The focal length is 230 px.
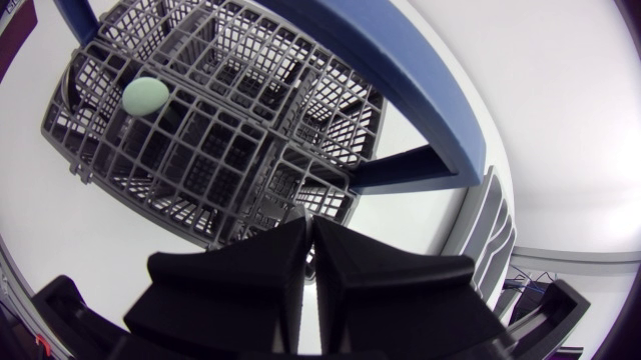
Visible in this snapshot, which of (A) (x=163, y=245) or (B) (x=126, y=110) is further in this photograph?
(A) (x=163, y=245)

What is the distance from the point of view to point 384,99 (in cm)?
15.7

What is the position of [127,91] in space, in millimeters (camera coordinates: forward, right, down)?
(75, -84, -33)

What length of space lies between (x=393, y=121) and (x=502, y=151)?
1.514 ft

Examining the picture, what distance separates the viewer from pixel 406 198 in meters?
0.310

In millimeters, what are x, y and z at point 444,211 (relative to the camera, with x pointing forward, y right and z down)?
(344, 234, 85)

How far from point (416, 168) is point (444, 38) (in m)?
0.521

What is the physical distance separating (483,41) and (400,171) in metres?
0.509

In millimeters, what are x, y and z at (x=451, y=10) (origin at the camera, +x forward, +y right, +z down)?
(339, 305, -333)

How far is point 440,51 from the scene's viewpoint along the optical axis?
39.3 centimetres

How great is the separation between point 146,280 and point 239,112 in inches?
8.71

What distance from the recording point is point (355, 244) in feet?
0.210

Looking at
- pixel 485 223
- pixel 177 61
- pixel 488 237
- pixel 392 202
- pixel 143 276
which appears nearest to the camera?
pixel 177 61

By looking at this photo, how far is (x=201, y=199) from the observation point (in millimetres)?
109

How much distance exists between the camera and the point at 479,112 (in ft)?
1.425

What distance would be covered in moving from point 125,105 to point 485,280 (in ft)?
2.286

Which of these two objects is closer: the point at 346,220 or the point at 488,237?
the point at 346,220

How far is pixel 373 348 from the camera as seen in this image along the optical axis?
0.029 meters

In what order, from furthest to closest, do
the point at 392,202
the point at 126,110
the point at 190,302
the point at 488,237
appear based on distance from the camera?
the point at 488,237 → the point at 392,202 → the point at 126,110 → the point at 190,302

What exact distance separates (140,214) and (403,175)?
0.435 feet

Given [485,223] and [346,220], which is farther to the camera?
[485,223]

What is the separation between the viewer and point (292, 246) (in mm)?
64

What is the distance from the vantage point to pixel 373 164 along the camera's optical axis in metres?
0.120
